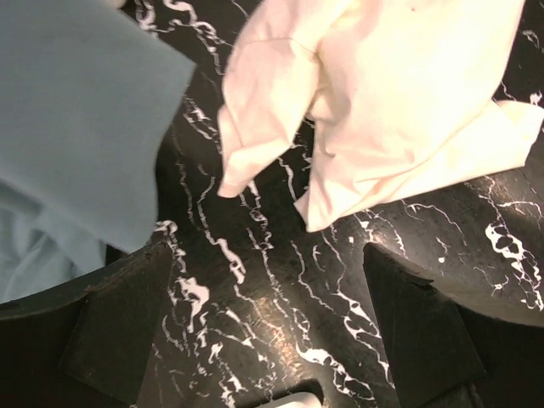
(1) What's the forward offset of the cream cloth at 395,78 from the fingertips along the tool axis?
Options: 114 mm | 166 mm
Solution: 166 mm
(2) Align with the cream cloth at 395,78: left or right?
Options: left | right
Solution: right
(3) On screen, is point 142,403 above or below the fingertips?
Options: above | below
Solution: below
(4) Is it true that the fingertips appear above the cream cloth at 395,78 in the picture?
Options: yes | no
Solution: no
